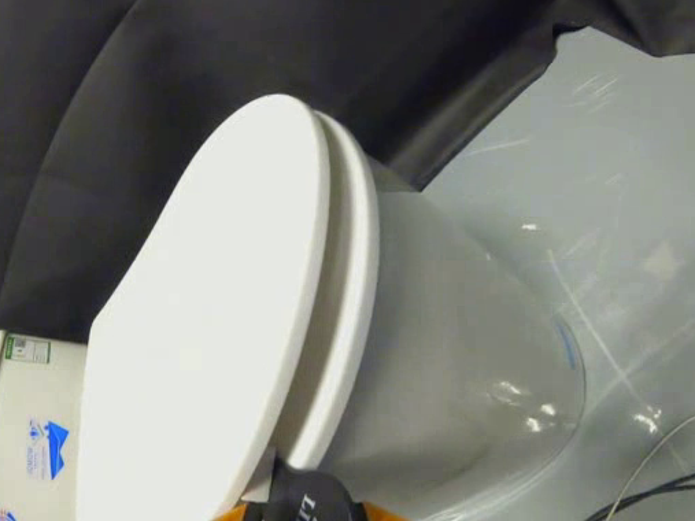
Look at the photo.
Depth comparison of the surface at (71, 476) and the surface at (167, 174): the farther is the surface at (167, 174).
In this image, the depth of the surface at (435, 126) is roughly 75.2 cm.
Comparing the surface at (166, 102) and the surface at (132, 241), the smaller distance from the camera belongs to the surface at (166, 102).
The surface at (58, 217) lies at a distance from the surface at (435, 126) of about 65.3 cm.
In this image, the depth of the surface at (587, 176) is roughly 57.7 cm.
